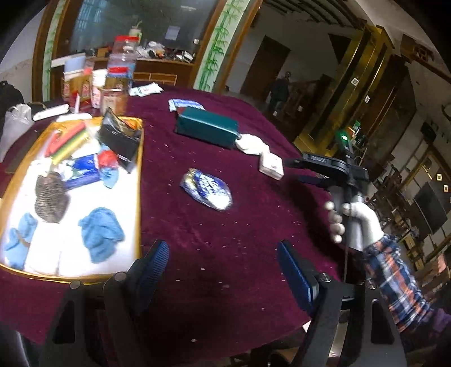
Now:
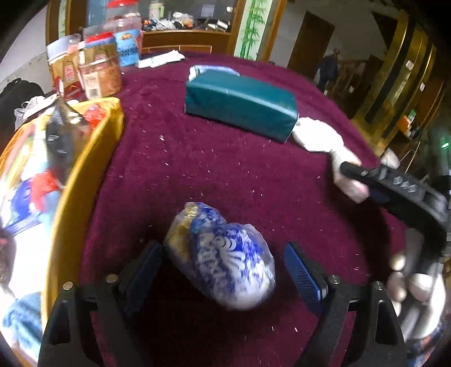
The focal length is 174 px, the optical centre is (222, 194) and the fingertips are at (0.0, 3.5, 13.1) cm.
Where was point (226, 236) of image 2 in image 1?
[210, 176]
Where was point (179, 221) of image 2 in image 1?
[187, 175]
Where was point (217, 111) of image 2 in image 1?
[194, 132]
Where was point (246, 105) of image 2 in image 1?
[210, 129]
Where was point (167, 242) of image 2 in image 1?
[184, 182]
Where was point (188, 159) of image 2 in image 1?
[182, 155]
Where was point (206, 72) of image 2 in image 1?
[187, 108]
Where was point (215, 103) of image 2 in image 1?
[193, 127]
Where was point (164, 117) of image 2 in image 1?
[163, 134]
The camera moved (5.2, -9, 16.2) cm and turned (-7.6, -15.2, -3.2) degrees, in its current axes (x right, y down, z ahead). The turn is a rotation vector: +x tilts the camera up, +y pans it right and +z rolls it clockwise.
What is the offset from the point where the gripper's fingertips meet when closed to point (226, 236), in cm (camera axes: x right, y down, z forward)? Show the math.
Same point in image 1: (210, 176)
Lens distortion: small
Without the rotation = (210, 176) rotated by (7.6, 15.2, 3.2) degrees = (259, 152)
Shift in y = 152 - 236 = -84 px
Pixels from centre = 152 - 194 = -42 px
Depth = (focal length · move down - pixels from centre · move ahead) / shift = (174 · (-9) - (-42) · 16.2) / (-84) = (-1566 - (-680.4)) / (-84) = -885.6 / (-84) = 10.5 cm
Right of the camera = (x - centre x) · depth / focal length = (226 - 222) · 10.5 / 174 = 0.2 cm
Down from the camera = (y - centre y) · depth / focal length = (236 - 194) · 10.5 / 174 = 2.5 cm
From the fingertips = (right, down, depth) - fingertips = (0.2, 2.5, 10.5) - (0.0, 3.5, 13.1) = (0.2, -1.0, -2.6) cm
Between the fingers? maybe
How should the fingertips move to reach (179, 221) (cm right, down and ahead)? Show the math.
Same point in image 1: (187, 175)
Lens distortion: small
Without the rotation = (187, 175) rotated by (7.6, 15.2, 3.2) degrees = (235, 151)
Shift in y = 151 - 221 = -70 px
Pixels from centre = 151 - 194 = -43 px
Depth = (focal length · move down - pixels from centre · move ahead) / shift = (174 · (-9) - (-43) · 16.2) / (-70) = (-1566 - (-696.6)) / (-70) = -869.4 / (-70) = 12.4 cm
Right of the camera = (x - centre x) · depth / focal length = (179 - 222) · 12.4 / 174 = -3.1 cm
Down from the camera = (y - centre y) · depth / focal length = (221 - 194) · 12.4 / 174 = 1.9 cm
From the fingertips = (right, down, depth) - fingertips = (-3.1, 1.9, 12.4) - (0.0, 3.5, 13.1) = (-3.1, -1.6, -0.7) cm
Between the fingers? maybe
